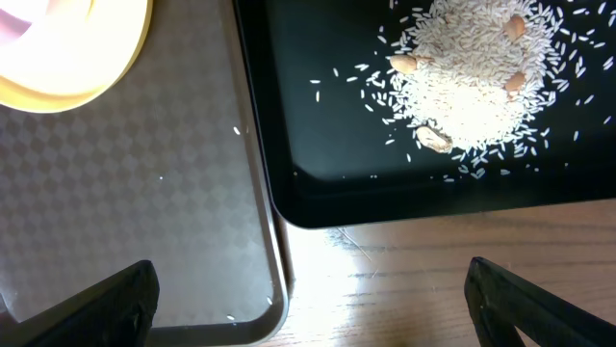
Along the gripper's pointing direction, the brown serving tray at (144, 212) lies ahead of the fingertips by 0.16 m.
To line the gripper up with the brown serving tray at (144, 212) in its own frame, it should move 0.14 m left and 0.07 m down.
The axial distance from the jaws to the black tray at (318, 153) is 0.15 m.
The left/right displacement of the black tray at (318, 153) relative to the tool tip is 0.01 m right.
